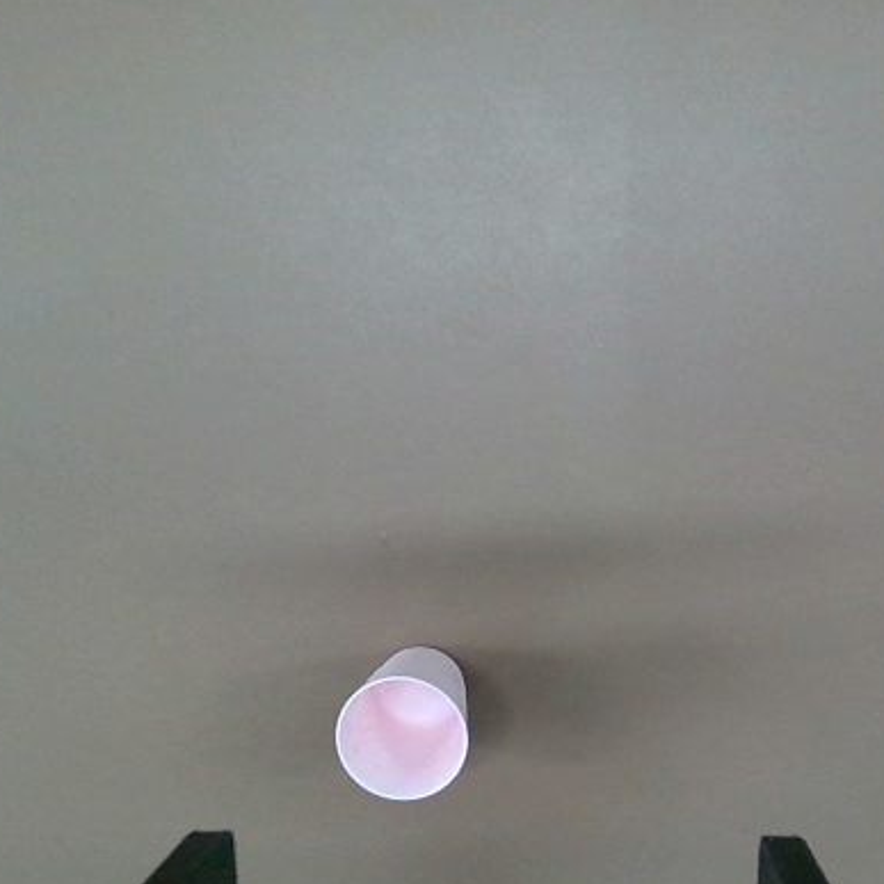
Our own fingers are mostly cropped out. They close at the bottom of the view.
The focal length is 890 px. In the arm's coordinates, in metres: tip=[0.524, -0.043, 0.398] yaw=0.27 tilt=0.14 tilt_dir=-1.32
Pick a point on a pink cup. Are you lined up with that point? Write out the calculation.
Pink cup: at (405, 722)
Where the gripper would land: (541, 475)
Gap right in the picture ≈ -0.093 m
Gap up in the picture ≈ -0.159 m
Picture right, in the arm's axes = (cos(yaw), sin(yaw)) = (cos(0.27), sin(0.27)) = (0.964, 0.267)
Picture up, in the arm's axes = (-sin(yaw), cos(yaw)) = (-0.267, 0.964)
Move = gap right · picture right + gap up · picture up = -0.093 · (0.964, 0.267) + (-0.159) · (-0.267, 0.964) = (-0.047, -0.178) m
Goal = tip + move = (0.524, -0.043) + (-0.047, -0.178) = (0.477, -0.221) m
Length of the move = √((-0.047)² + (-0.178)²) = 0.184 m
Lined up (within 0.02 m)? 0.184 ≥ 0.02, so no
